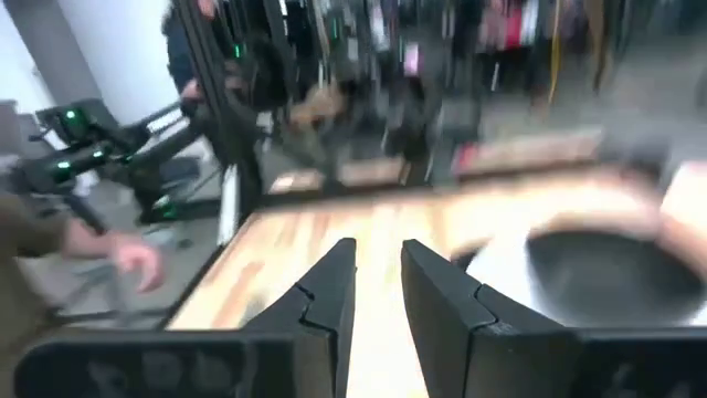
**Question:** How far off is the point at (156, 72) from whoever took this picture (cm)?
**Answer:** 378.8cm

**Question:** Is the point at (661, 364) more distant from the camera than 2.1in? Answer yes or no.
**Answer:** no

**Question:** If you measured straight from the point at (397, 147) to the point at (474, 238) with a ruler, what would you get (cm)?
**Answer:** 24.8cm

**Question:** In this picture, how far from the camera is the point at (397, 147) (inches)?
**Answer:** 28.2in

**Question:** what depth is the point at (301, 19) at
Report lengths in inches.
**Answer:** 105.1in

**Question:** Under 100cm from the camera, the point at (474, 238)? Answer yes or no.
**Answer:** yes

